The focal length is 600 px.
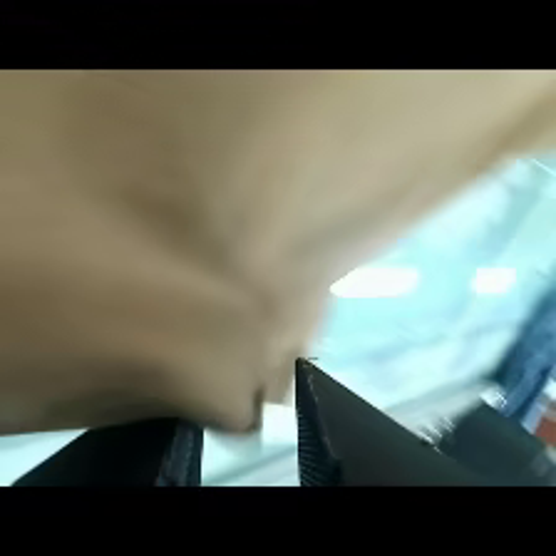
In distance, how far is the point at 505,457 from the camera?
1.546 ft

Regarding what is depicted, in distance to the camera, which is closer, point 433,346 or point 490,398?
point 433,346

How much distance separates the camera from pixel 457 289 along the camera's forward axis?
0.368 meters

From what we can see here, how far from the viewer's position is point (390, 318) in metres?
0.319

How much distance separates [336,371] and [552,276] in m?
0.316

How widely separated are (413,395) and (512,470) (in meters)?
0.117

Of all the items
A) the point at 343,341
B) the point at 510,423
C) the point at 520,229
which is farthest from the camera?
the point at 510,423

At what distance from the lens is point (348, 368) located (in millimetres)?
314

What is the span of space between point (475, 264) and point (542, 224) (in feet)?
0.292

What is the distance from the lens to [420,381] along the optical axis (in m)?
0.418

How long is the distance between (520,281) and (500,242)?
0.334ft

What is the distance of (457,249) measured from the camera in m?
0.331

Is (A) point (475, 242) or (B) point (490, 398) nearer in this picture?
(A) point (475, 242)

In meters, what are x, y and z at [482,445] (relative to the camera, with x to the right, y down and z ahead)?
(0.181, 0.128, 0.482)

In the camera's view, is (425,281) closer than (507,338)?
Yes

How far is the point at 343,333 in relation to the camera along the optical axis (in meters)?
0.288

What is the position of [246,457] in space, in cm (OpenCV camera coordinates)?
(-0.6, 8.2, 28.7)

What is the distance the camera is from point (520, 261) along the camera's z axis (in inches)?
16.88

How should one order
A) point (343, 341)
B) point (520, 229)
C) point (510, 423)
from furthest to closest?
point (510, 423) → point (520, 229) → point (343, 341)

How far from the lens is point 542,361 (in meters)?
0.569

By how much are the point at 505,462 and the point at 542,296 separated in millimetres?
160

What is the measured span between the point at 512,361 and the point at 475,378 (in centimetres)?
6.6

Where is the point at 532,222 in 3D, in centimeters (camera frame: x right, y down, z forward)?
(18.1, -4.4, 39.5)
